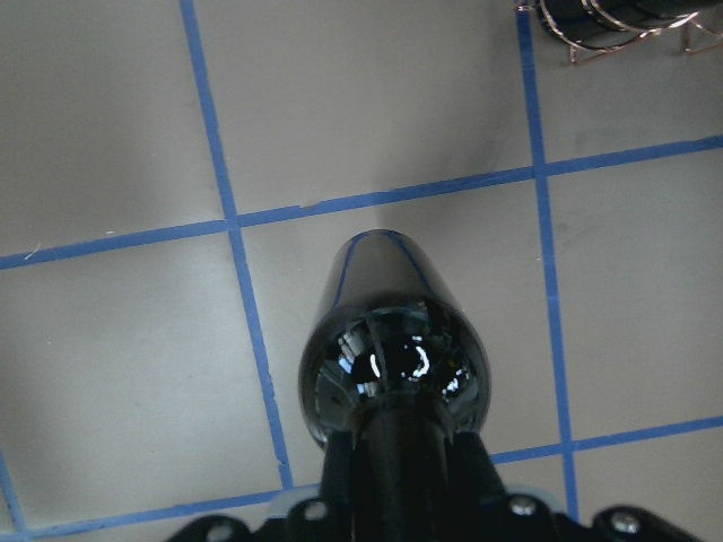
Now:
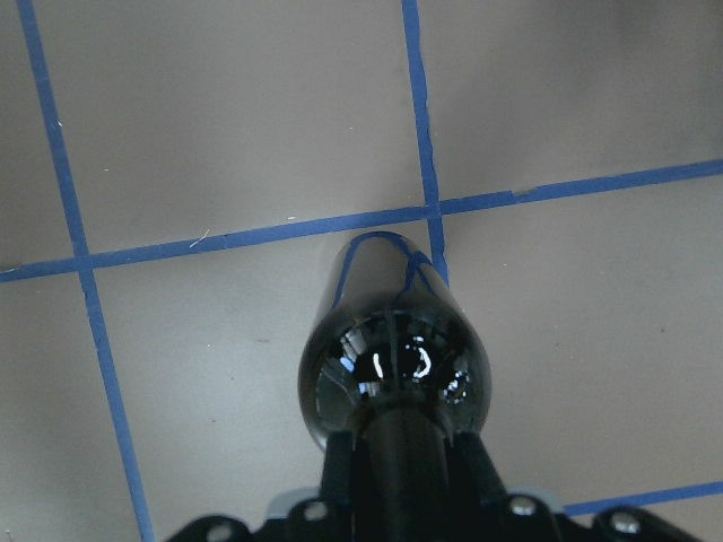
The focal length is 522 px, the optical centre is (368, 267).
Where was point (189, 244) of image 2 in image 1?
[24, 257]
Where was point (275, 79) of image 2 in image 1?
[85, 113]
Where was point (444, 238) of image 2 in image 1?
[244, 247]
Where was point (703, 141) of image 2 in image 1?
[464, 159]
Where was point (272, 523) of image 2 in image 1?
on the gripper
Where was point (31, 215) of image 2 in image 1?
out of view
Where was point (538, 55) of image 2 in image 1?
[313, 88]
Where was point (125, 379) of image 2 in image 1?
out of view
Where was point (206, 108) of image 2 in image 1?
[28, 140]
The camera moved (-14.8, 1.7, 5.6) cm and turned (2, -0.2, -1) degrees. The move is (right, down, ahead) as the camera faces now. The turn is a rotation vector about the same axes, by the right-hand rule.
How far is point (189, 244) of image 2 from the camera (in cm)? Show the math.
Match in image 1: (24, 257)
Lens distortion: small
Without the rotation = (24, 257) rotated by (-2, 0.2, 1) degrees = (27, 269)
Disparity in x = 27 - 189 = -162 px
Pixels from centre = 27 - 368 = -341 px
Depth = (focal length × move right - pixels from centre × move ahead) / disparity = (522 × (-14.8) - (-341) × 5.6) / (-162) = (-7725.6 - (-1909.6)) / (-162) = -5816 / (-162) = 35.9 cm
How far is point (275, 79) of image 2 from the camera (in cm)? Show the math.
Match in image 1: (85, 113)
Lens distortion: small
Without the rotation = (85, 113) rotated by (-2, 0.2, 1) degrees = (93, 128)
Disparity in x = 93 - 275 = -182 px
Pixels from centre = 93 - 368 = -275 px
Depth = (focal length × move right - pixels from centre × move ahead) / disparity = (522 × (-14.8) - (-275) × 5.6) / (-182) = (-7725.6 - (-1540)) / (-182) = -6185.6 / (-182) = 34.0 cm
